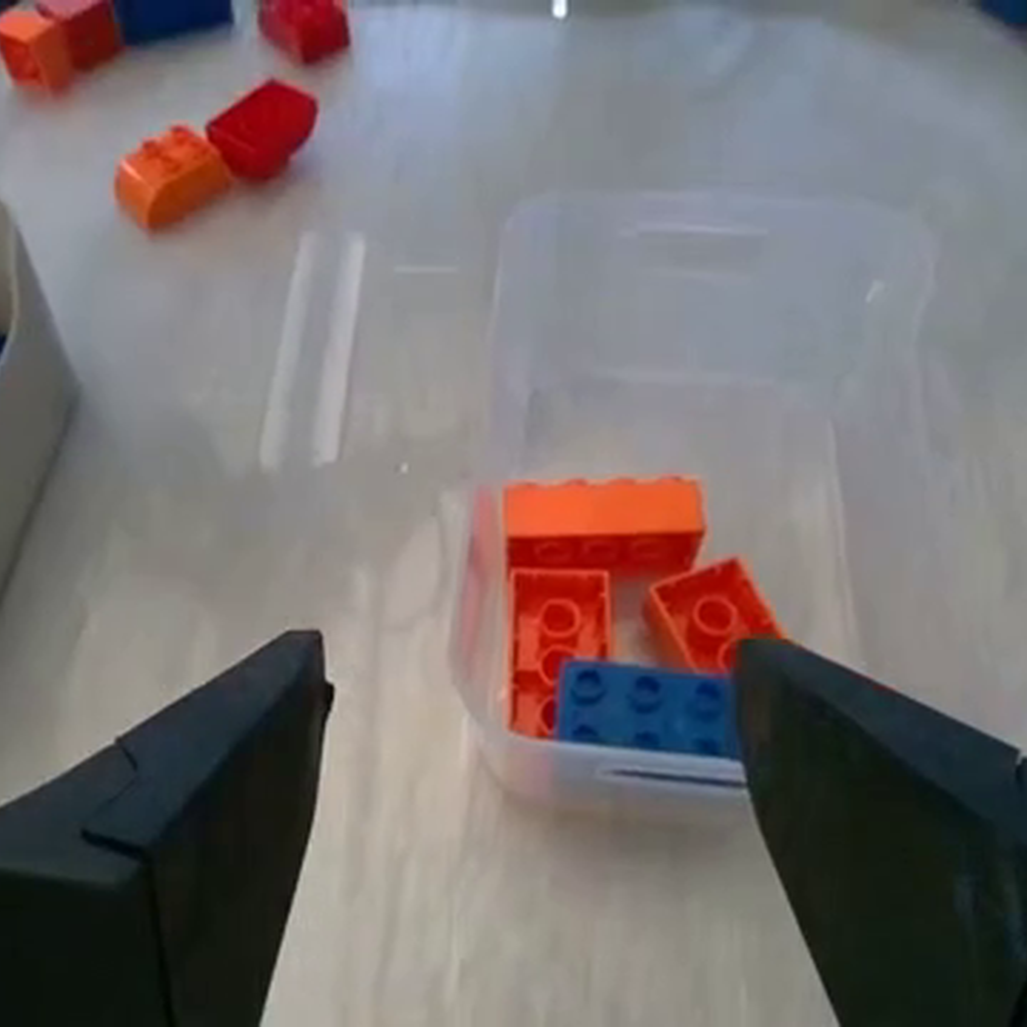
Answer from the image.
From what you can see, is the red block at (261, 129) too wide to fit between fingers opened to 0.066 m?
no

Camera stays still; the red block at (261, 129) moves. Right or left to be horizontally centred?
right

